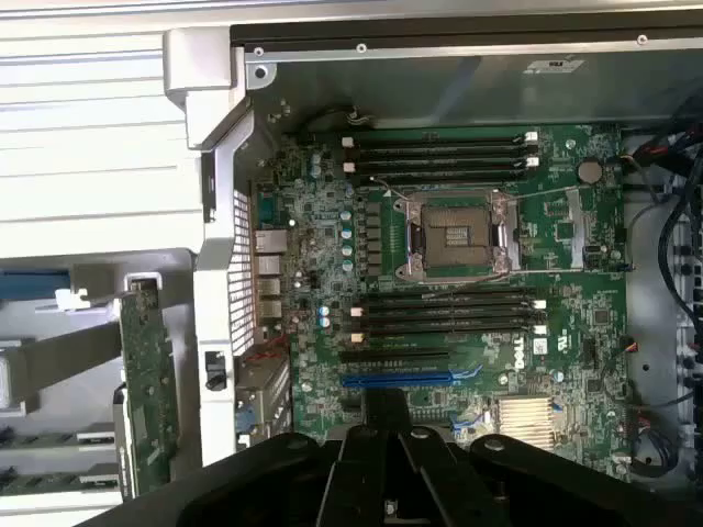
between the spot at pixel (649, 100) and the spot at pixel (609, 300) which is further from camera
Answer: The spot at pixel (609, 300)
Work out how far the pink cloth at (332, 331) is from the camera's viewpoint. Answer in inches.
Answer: Pink cloth not visible
